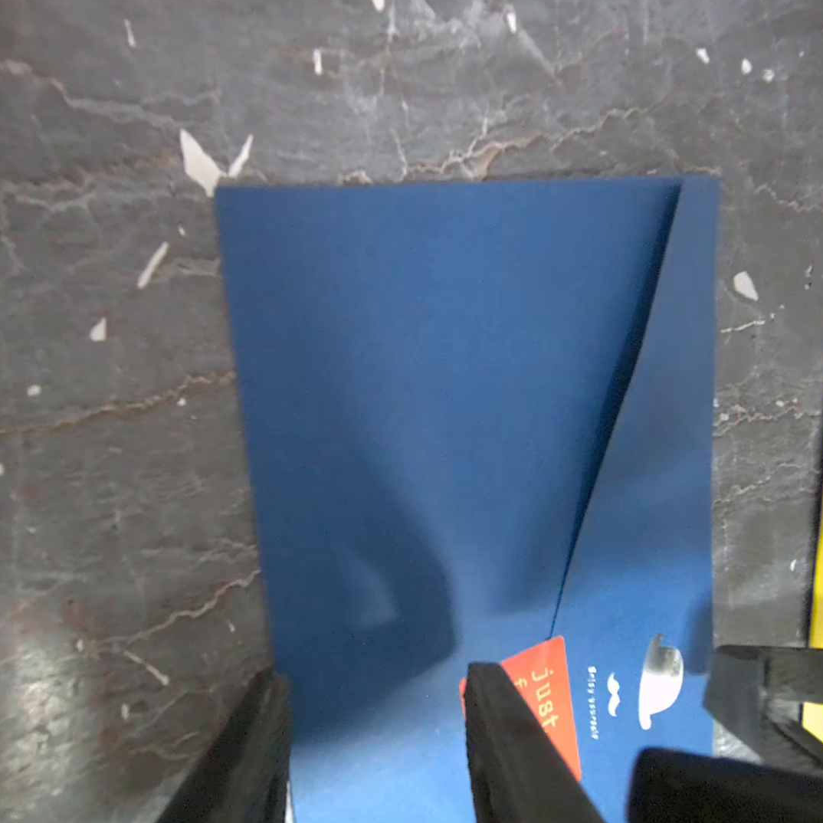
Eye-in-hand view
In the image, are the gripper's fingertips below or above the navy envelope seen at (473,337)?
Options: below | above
below
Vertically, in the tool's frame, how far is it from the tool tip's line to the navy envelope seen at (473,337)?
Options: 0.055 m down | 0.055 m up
0.055 m up
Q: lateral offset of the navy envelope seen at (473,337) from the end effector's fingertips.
0.019 m to the right.
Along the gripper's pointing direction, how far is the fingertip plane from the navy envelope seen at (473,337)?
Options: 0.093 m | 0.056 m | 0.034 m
0.034 m
